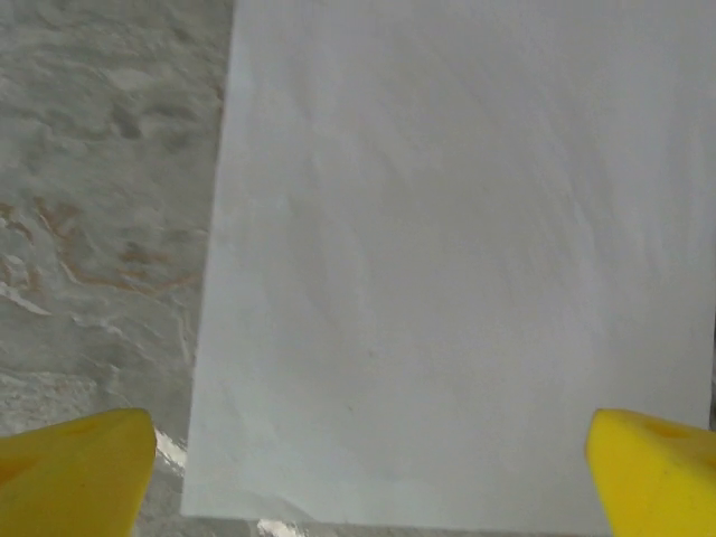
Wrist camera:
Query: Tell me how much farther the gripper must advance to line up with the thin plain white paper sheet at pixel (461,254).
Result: About 9.3 cm.
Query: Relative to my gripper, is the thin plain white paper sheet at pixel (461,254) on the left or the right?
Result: Right.
